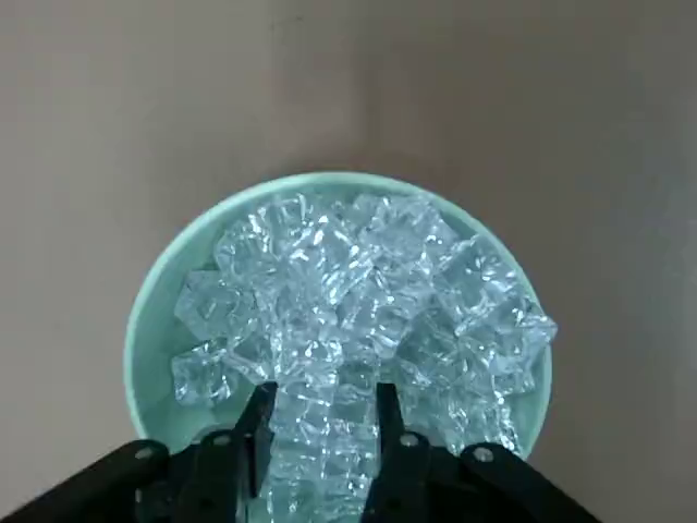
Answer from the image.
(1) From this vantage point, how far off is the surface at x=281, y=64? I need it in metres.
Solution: around 0.160 metres
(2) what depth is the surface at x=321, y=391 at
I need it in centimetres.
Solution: around 15.1 centimetres
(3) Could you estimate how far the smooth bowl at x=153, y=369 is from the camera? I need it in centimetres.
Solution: around 13.9 centimetres
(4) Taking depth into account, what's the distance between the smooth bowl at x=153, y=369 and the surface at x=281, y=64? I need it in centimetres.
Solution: around 12.0 centimetres
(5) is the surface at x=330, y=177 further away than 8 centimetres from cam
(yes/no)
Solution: yes
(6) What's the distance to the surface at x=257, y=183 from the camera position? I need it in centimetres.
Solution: around 17.0 centimetres
